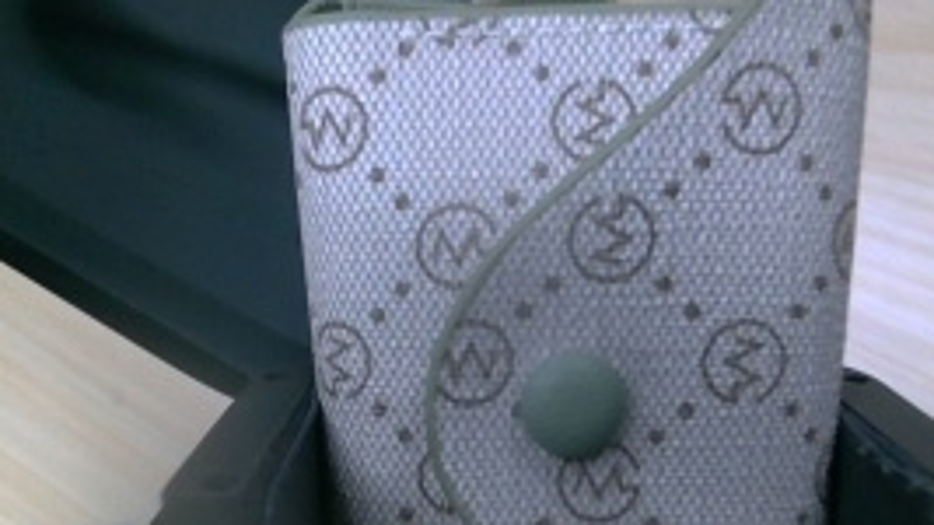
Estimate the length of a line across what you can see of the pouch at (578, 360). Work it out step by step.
Physical span ≈ 5.4 cm
Edges: (316, 360), (837, 360)
Span in pixels = 837 - 316 = 521 px
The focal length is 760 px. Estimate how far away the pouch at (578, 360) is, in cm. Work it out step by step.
Distance from the camera = focal length · physical span / span in pixels = 760 · 5.4 / 521 = 7.9 cm
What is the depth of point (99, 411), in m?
0.275
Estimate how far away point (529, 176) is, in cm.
7.2
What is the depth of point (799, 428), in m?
0.076
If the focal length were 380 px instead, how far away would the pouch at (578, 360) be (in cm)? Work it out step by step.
Distance from the camera = focal length · physical span / span in pixels = 380 · 5.4 / 521 = 3.9 cm
